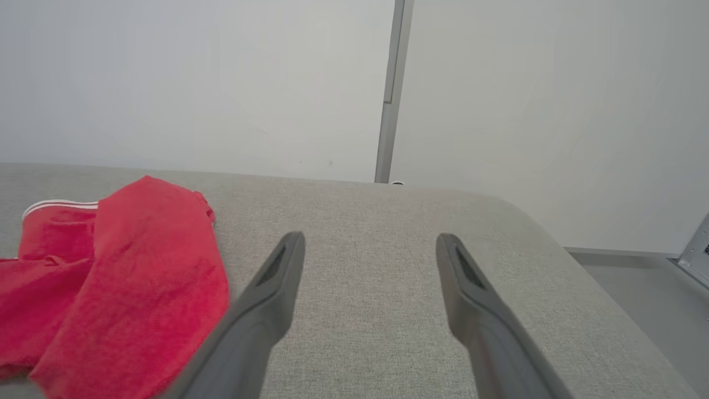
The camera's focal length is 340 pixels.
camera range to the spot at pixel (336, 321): 26.7 cm.
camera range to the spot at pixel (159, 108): 64.0 cm.
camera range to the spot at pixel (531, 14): 60.4 cm.
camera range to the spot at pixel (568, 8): 60.1 cm.
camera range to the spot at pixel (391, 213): 42.5 cm.
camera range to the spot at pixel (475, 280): 8.5 cm.
